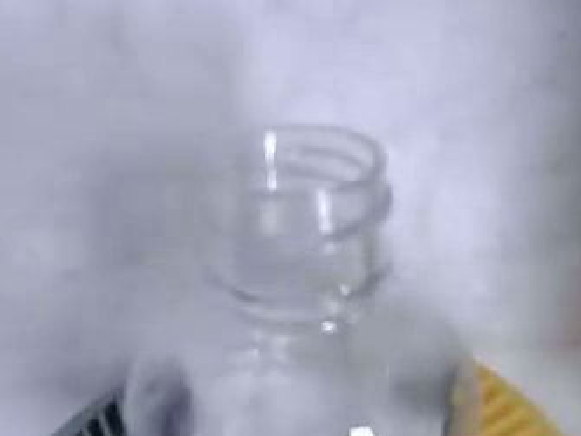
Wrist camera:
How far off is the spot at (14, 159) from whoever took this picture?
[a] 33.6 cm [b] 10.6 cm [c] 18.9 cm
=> [b] 10.6 cm
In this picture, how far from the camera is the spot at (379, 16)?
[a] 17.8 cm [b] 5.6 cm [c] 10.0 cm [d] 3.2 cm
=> [c] 10.0 cm
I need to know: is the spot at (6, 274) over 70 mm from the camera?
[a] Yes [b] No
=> [a] Yes
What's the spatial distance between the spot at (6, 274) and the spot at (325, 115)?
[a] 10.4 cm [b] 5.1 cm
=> [b] 5.1 cm
